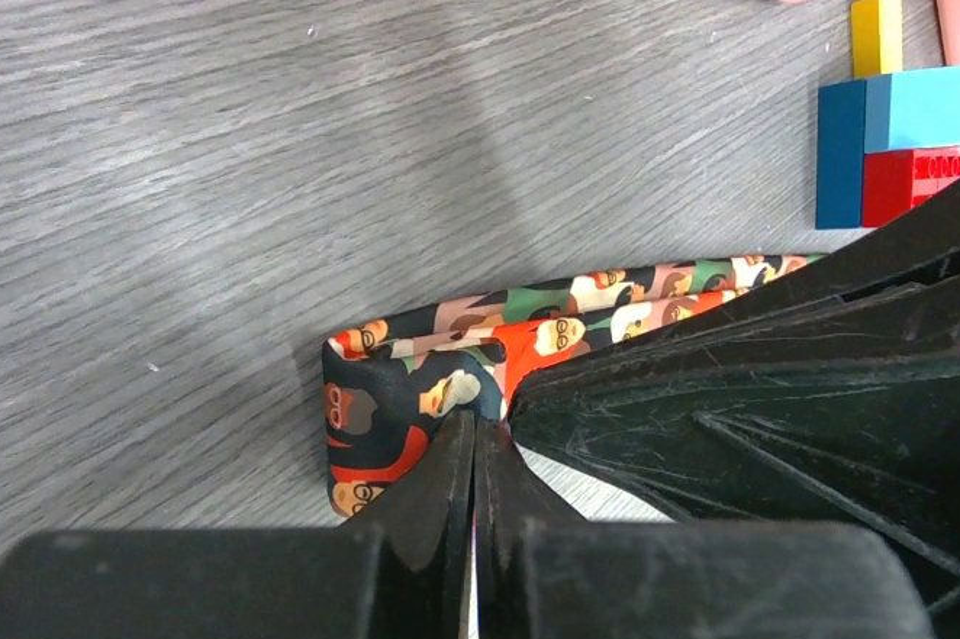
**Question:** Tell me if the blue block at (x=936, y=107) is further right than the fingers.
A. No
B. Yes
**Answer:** B.

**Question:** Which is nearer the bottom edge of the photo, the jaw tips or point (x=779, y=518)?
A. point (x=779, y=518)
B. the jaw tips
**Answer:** A.

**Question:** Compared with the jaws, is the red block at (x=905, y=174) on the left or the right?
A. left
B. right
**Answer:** B.

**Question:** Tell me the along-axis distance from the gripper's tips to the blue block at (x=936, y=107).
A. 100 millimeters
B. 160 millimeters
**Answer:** B.

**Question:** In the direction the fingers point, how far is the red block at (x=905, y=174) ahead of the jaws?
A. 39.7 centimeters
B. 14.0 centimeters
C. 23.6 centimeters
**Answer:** B.

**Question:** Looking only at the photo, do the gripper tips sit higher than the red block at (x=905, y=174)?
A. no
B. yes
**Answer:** A.

